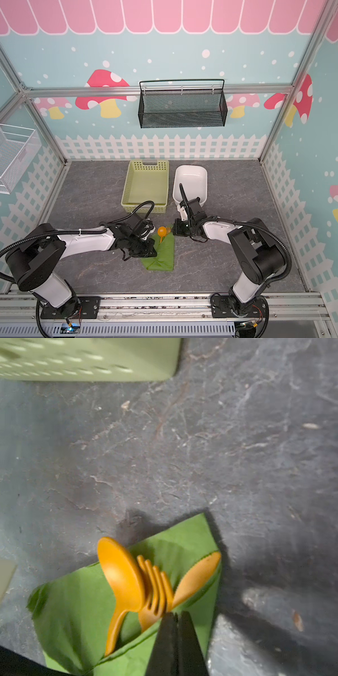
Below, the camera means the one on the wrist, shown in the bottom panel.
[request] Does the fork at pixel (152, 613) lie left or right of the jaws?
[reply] left
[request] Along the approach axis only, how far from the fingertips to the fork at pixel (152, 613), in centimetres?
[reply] 1.8 centimetres
